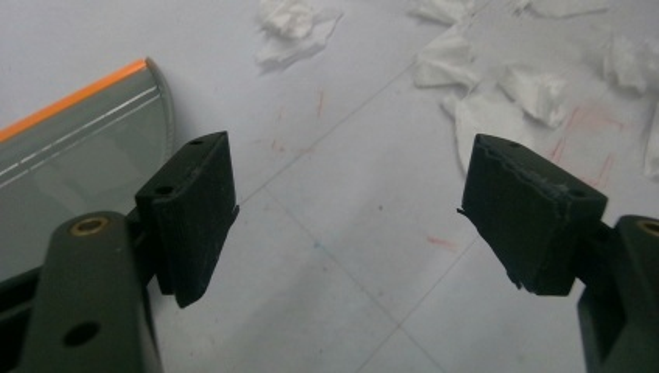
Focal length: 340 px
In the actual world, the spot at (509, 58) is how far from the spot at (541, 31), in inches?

1.3 in

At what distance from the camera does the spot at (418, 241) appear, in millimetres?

158 mm

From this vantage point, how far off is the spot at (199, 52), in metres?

0.225 m

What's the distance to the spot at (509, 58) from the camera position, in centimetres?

20.1 cm

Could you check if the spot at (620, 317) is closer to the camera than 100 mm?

yes

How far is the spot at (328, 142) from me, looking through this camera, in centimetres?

18.6 cm

